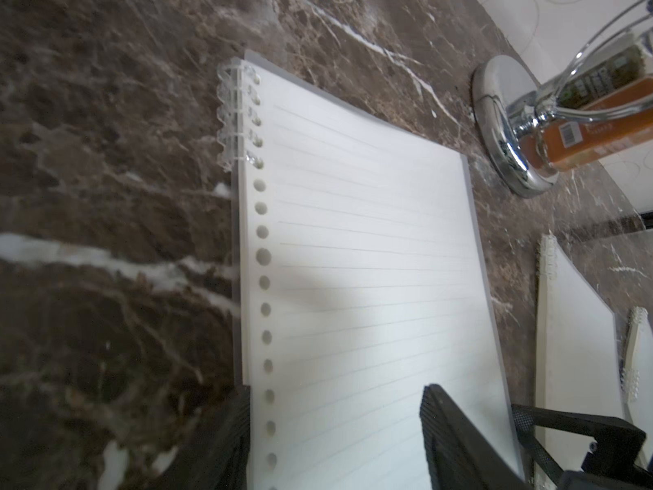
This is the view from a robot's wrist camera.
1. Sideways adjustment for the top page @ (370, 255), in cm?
Right by 2.0 cm
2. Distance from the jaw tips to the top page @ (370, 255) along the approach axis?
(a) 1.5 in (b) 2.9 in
(b) 2.9 in
